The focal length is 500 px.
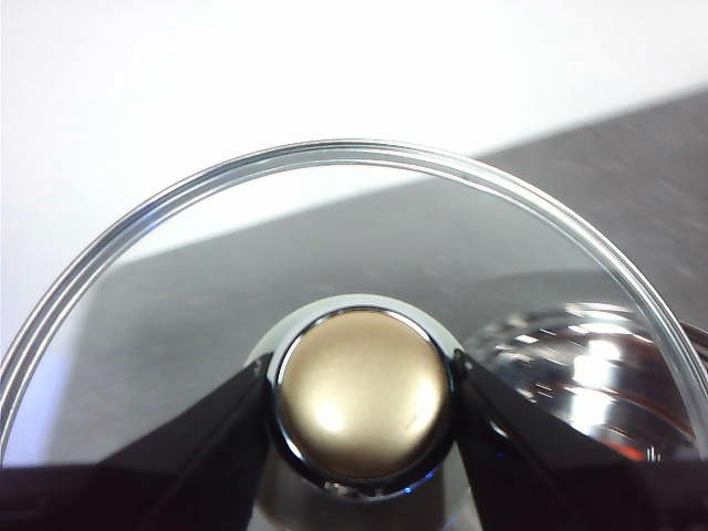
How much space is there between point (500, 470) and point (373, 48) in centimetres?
66.1

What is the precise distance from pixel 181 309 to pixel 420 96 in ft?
1.412

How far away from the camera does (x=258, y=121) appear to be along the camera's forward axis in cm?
65.5

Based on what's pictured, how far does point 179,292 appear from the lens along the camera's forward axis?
0.688 metres

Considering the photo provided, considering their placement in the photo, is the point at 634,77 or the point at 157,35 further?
the point at 634,77

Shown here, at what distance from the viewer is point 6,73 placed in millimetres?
626

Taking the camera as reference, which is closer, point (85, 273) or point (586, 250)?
point (85, 273)

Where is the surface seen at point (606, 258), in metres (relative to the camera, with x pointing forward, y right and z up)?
(0.187, 0.091, 0.003)

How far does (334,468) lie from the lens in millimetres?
106

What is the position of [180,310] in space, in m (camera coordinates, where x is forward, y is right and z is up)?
(0.677, -0.244, -0.059)

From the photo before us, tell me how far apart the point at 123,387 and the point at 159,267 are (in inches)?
6.64

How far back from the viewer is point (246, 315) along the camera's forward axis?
670 millimetres

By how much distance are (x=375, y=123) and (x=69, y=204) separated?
0.410m

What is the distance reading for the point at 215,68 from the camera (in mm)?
649

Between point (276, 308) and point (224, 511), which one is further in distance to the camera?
point (276, 308)

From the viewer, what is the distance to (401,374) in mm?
114

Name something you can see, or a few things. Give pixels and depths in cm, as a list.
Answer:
- lid [332,332]: 11.8 cm

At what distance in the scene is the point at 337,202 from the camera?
709mm
